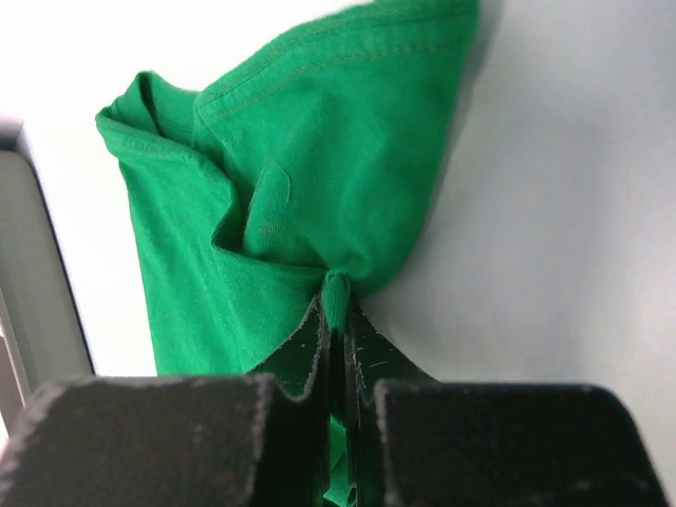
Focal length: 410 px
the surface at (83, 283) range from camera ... 15.3 inches
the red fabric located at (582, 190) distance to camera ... not in this picture
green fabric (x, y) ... (318, 190)
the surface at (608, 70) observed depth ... 3.9 inches
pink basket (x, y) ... not in this picture
